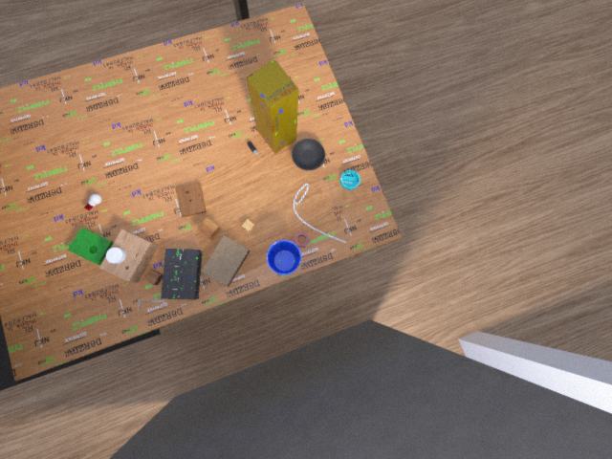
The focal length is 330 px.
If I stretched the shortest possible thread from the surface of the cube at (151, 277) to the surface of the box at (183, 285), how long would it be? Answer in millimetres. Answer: 11
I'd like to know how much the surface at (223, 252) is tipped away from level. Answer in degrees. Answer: 0
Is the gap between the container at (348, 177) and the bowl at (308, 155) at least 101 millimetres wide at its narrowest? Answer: No.
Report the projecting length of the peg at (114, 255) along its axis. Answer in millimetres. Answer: 17
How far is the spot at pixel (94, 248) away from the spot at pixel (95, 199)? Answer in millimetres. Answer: 131
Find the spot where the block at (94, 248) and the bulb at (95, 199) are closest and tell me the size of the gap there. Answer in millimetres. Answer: 48
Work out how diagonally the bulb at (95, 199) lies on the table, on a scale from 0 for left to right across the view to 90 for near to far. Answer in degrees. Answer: 54
